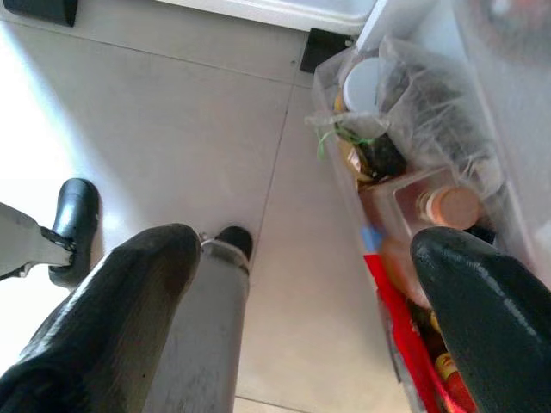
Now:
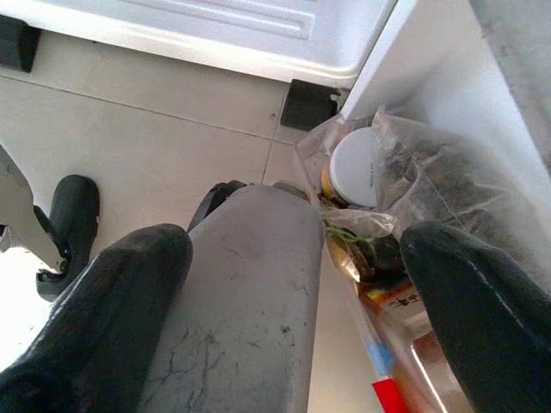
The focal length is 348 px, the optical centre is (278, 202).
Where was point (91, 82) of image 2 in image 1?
[129, 34]
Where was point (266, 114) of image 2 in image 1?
[287, 60]
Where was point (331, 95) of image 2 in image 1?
[346, 42]
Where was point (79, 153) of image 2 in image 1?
[122, 99]
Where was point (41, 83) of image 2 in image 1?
[83, 36]
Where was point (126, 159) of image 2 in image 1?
[165, 104]
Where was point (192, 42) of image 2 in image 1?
out of view
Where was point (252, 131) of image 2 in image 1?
[275, 76]
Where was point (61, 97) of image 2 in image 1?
[102, 49]
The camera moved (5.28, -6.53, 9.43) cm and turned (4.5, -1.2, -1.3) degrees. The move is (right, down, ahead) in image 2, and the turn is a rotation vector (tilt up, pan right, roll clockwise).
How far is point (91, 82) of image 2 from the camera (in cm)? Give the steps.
Same point in image 1: (129, 34)
Lens distortion: small
With the camera's turn undone = (129, 34) rotated by (-4.5, 1.2, 1.3) degrees = (146, 65)
Shift in x = 146 - 91 = 55 px
Pixels from centre = 146 - 278 = -132 px
Depth = (focal length * move right - pixels from centre * move ahead) / shift = (348 * 5.28 - (-132) * 9.43) / 55 = (1837.44 - (-1244.76)) / 55 = 3082.2 / 55 = 56.0 cm
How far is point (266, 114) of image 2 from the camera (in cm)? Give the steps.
Same point in image 1: (287, 60)
Lens distortion: small
With the camera's turn undone = (287, 60) rotated by (-4.5, 1.2, 1.3) degrees = (297, 91)
Shift in x = 297 - 266 = 31 px
Pixels from centre = 297 - 278 = 19 px
Depth = (focal length * move right - pixels from centre * move ahead) / shift = (348 * 5.28 - 19 * 9.43) / 31 = (1837.44 - 179.17) / 31 = 1658.27 / 31 = 53.5 cm
